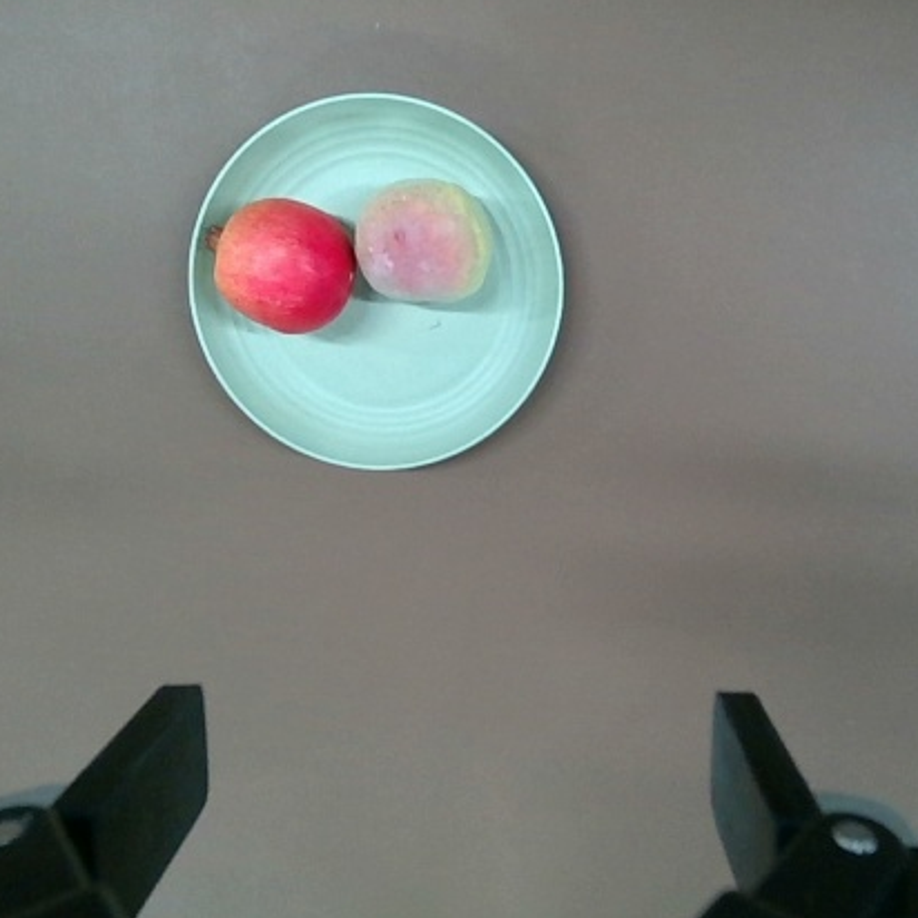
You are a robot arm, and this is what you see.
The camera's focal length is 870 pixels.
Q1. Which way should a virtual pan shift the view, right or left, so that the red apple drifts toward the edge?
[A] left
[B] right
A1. B

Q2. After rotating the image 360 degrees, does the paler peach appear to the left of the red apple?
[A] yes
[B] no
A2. B

